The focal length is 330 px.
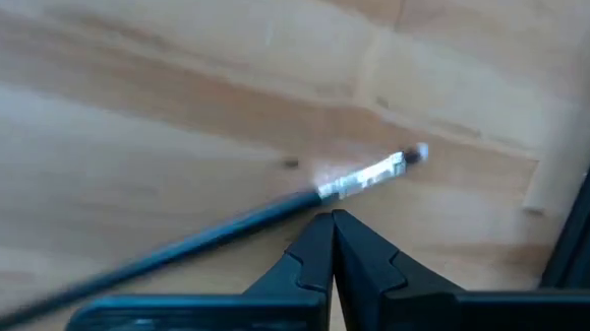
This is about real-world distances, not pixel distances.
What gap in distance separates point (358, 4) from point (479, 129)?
58 mm

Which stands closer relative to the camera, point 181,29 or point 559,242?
point 181,29

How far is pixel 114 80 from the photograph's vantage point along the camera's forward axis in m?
0.083

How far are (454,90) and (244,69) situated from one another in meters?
0.066

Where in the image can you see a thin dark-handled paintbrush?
(231, 229)

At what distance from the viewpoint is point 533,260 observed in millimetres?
128

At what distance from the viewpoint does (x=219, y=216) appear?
97 millimetres

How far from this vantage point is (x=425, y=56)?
3.90 inches

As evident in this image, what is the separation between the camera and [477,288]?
12.9 centimetres

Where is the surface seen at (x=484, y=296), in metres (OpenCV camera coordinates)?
(0.021, 0.014, 0.035)

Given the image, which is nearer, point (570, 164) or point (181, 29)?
point (181, 29)

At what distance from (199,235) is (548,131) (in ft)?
0.410

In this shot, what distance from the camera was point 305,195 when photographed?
101mm

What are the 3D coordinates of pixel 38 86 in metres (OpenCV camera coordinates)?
(-0.062, -0.019, 0.080)

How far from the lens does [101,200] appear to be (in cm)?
8.9

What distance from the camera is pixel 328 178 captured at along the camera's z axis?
0.101m

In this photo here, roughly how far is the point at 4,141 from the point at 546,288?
0.624 ft
